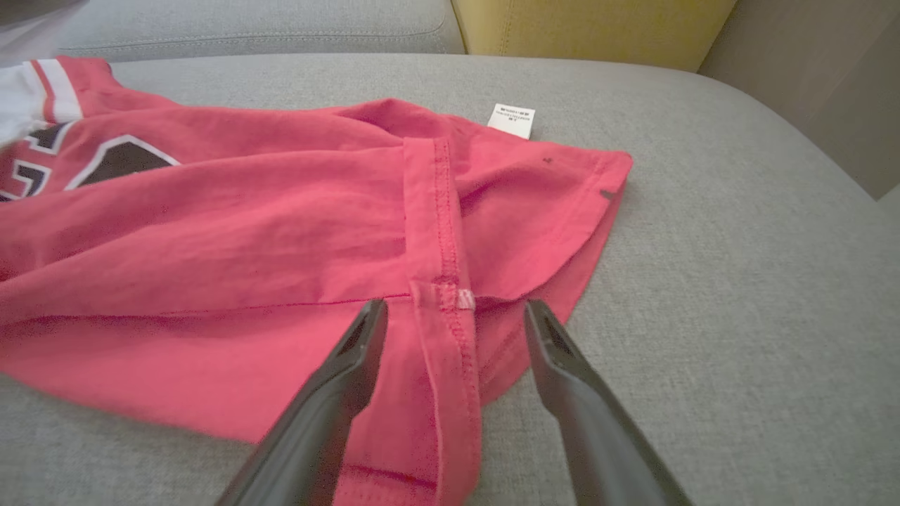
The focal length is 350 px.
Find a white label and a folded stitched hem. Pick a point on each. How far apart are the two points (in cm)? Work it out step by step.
White label: at (512, 119), depth ≈ 21.5 cm
Folded stitched hem: at (443, 232), depth ≈ 12.7 cm
Difference across the image ≈ 9.3 cm
Depth difference = 21.5 − 12.7 = 8.8 cm
Straight-line distance = √(difference across the image² + depth difference²) = √(9.3² + 8.8²) = 12.8 cm
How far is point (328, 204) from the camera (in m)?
0.134
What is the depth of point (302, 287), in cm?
12.9
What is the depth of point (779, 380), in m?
0.139
